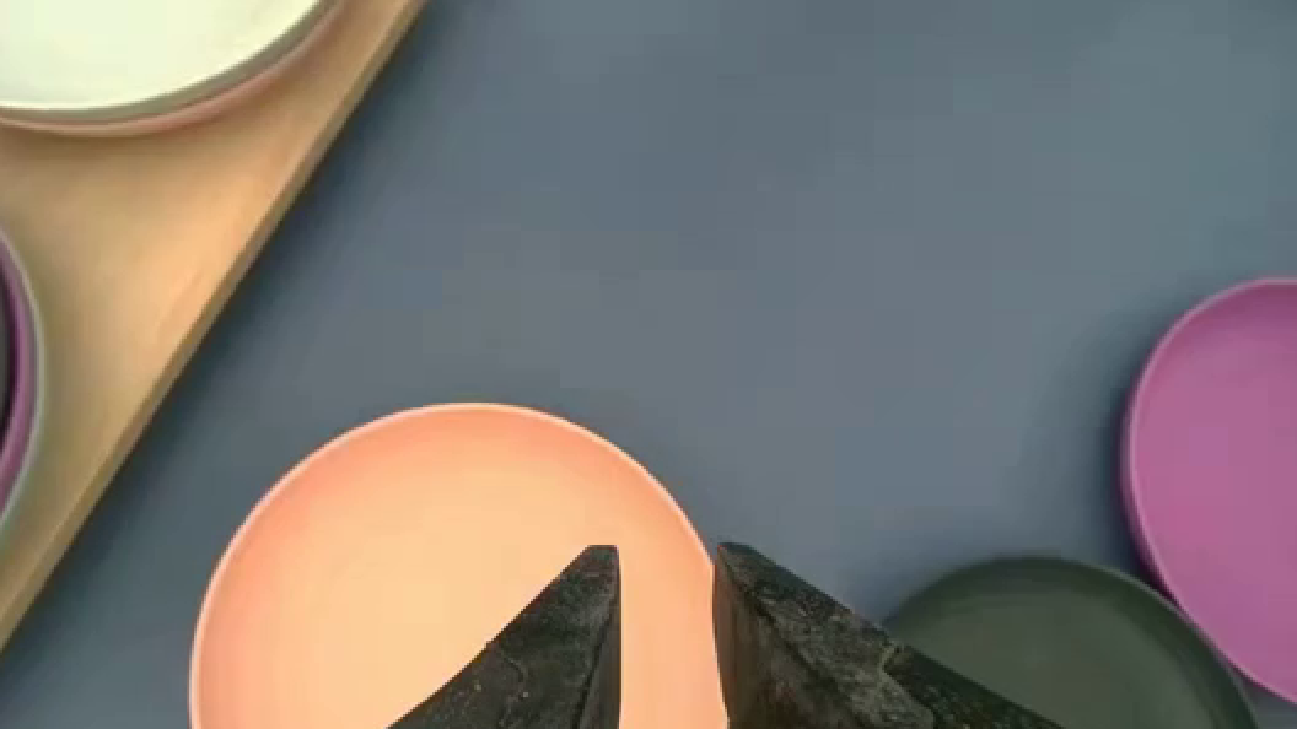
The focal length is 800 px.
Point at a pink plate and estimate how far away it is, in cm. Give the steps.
Pixel: (1256, 408)
Opposite edges: (1254, 283), (1254, 678)
Size in pixels = 678 − 283 = 395 px
Actual size ≈ 17.9 cm
Depth = focal length × actual size / size in pixels = 800 × 17.9 / 395 = 36.3 cm
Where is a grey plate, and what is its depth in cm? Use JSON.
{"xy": [1045, 624], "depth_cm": 33.3}
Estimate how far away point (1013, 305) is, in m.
0.376
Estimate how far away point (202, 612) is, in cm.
27.9
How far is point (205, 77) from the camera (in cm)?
25.7
